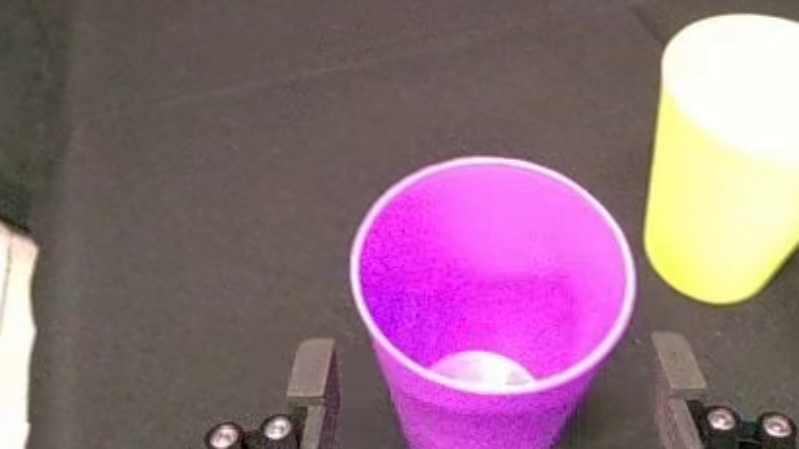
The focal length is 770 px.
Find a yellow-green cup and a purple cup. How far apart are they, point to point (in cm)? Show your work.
Yellow-green cup: at (774, 111), depth ≈ 22.3 cm
Purple cup: at (488, 269), depth ≈ 21.7 cm
Offset in the image plane ≈ 9.5 cm
Depth offset = 22.3 − 21.7 = 0.6 cm
Total distance = √(offset in the image plane² + depth offset²) = √(9.5² + 0.6²) = 9.5 cm
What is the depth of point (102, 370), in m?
0.241
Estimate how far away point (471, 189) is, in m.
0.198
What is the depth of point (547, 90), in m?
0.338
